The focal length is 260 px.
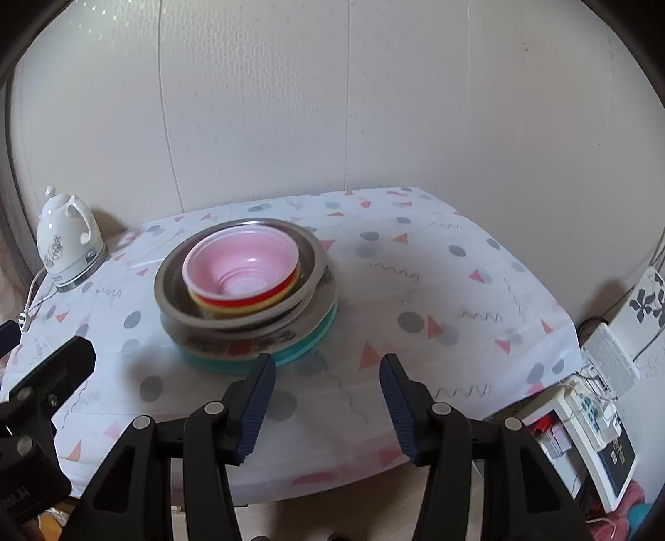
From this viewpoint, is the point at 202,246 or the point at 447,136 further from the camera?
the point at 447,136

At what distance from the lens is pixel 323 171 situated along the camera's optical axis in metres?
0.543

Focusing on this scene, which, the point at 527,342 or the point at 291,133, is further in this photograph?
the point at 291,133

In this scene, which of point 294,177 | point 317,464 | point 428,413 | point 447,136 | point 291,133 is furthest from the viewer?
point 447,136

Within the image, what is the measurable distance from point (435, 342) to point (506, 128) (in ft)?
3.010

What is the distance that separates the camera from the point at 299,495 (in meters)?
0.131

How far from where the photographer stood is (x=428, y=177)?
650 millimetres

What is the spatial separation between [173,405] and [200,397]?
0.028 metres

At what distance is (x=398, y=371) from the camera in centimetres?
9.5

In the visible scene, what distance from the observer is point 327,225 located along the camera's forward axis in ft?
1.289

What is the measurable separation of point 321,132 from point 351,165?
11.4 centimetres

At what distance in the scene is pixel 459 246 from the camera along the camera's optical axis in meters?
0.337

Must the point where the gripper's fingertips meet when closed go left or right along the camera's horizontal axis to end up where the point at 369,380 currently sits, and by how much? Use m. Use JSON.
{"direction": "right", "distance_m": 0.032}

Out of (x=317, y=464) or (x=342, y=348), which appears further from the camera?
(x=342, y=348)

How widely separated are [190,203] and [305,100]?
325 mm

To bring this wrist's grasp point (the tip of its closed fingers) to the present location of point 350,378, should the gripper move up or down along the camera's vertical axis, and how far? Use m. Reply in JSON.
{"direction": "down", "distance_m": 0.035}

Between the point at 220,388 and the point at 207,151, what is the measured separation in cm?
45.4

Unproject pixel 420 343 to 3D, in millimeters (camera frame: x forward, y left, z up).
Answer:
(220, -84, -50)

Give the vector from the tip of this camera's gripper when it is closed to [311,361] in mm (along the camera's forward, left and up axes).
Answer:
(81, 15, -24)

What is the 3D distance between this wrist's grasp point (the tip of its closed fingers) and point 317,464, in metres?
0.083

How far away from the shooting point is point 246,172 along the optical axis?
48.2cm

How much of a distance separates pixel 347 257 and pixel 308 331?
0.148 m

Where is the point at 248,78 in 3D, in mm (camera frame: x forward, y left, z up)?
(354, 154, 407)

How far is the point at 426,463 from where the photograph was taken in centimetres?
6.0

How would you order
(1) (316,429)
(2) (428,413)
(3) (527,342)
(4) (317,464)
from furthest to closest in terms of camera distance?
(3) (527,342)
(1) (316,429)
(4) (317,464)
(2) (428,413)

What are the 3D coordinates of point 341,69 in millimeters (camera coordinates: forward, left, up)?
(397, -29, 468)

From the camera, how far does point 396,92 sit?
1.520 feet
